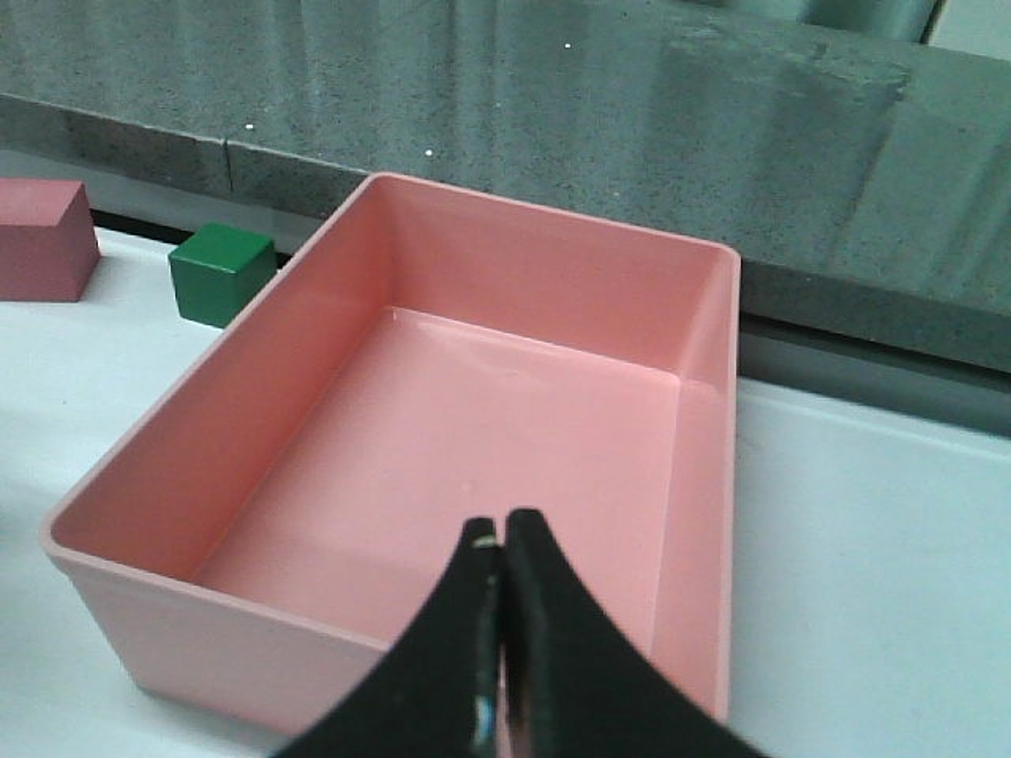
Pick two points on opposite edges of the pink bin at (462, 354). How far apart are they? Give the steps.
Real size ≈ 25.5 cm
Edges: (115, 447), (732, 464)
Apparent size = √((732 - 115)² + (464 - 447)²) = 617 px
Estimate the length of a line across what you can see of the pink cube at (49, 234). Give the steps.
Real size ≈ 7.9 cm
Edges: (49, 180), (49, 300)
Apparent size = 300 - 180 = 120 px
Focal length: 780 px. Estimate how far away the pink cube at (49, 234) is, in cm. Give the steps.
Distance from the camera = focal length × real size / apparent size = 780 × 7.9 / 120 = 51.4 cm
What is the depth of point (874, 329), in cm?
50.3
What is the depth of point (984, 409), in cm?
52.5
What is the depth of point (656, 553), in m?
0.418
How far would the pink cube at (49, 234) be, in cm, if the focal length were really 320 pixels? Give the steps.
Distance from the camera = focal length × real size / apparent size = 320 × 7.9 / 120 = 21.1 cm
